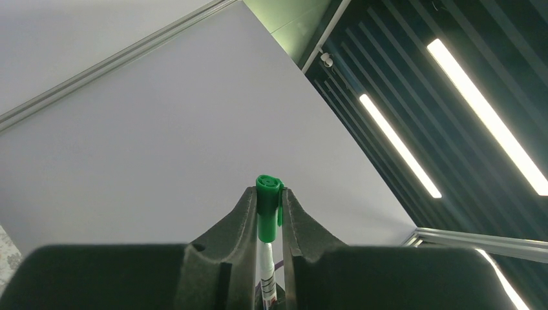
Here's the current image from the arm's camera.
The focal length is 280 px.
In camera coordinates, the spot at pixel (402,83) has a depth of 228.5 centimeters.
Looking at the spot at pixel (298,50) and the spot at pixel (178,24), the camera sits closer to the spot at pixel (178,24).
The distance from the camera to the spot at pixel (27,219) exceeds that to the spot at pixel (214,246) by 67.3 centimeters.
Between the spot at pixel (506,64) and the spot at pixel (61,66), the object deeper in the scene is the spot at pixel (506,64).
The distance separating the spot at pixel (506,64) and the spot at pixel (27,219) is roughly 234.0 centimeters.
